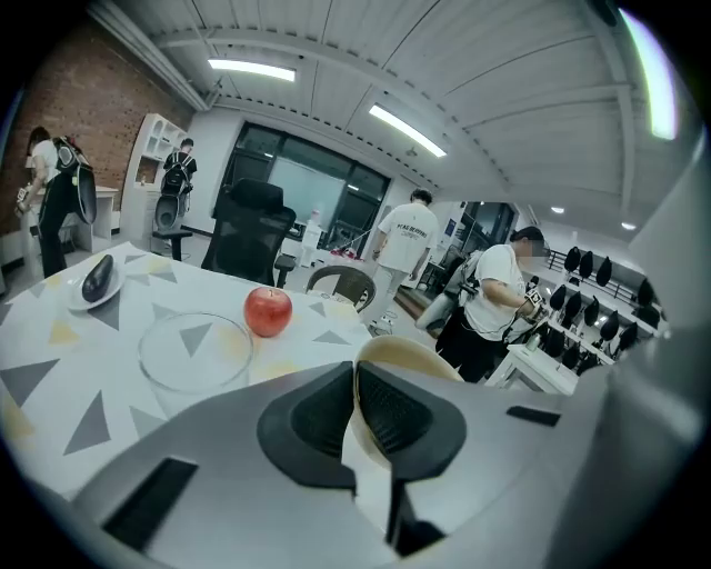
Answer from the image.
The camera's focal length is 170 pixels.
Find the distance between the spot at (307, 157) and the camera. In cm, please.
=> 312.5 centimetres
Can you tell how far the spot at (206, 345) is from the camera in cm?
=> 18.3 centimetres
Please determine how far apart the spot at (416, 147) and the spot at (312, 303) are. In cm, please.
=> 354.7 centimetres
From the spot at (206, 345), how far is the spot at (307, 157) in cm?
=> 415.7 centimetres
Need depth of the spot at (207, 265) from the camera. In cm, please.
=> 86.5 centimetres
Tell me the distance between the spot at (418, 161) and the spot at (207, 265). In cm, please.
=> 396.8 centimetres
